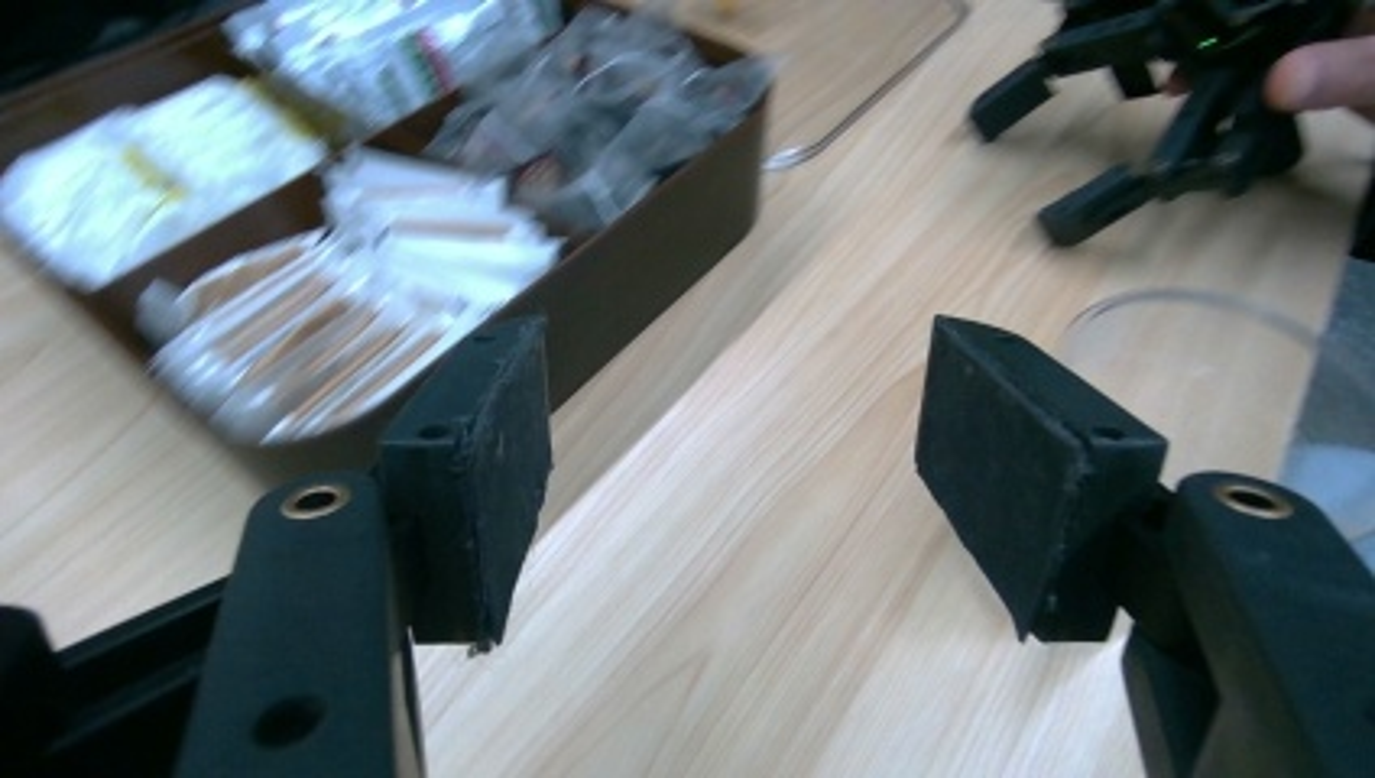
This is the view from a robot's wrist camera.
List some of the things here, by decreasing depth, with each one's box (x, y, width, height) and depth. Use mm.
1. brown compartment tray: [0, 13, 765, 395], 252 mm
2. white plastic packet: [376, 233, 185, 78], 238 mm

